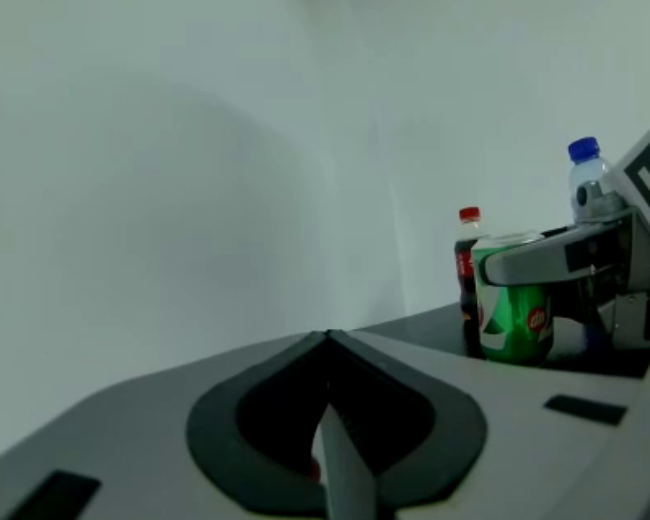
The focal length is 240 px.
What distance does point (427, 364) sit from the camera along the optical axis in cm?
8.6

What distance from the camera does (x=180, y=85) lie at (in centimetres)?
22.3

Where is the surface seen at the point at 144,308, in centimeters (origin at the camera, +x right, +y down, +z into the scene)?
(-16.8, 5.3, 20.4)

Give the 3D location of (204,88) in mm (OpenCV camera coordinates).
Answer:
(-167, -226, 260)

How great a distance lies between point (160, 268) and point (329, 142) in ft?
1.893

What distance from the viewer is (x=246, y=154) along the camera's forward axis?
1.139ft

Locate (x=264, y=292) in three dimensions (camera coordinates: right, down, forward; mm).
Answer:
(-92, 52, 379)

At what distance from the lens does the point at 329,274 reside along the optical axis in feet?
1.901

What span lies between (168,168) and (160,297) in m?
0.136

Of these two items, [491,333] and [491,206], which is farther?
[491,206]

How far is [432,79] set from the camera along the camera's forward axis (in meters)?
0.558

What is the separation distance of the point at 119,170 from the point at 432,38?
87.8 cm

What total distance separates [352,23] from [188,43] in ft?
2.282

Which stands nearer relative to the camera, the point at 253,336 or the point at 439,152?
the point at 253,336

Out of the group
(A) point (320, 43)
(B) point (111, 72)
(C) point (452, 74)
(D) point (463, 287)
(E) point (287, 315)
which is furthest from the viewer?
(A) point (320, 43)

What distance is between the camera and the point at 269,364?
0.287 feet

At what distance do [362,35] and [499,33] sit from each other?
0.451m

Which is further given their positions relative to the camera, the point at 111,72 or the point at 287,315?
the point at 287,315

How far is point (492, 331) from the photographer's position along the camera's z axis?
0.624ft

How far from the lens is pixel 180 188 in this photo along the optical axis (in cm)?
24.1

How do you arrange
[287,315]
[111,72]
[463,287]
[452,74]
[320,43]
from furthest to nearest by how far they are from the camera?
[320,43], [452,74], [287,315], [463,287], [111,72]

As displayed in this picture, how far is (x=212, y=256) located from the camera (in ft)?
0.942

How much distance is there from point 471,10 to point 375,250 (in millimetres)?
840
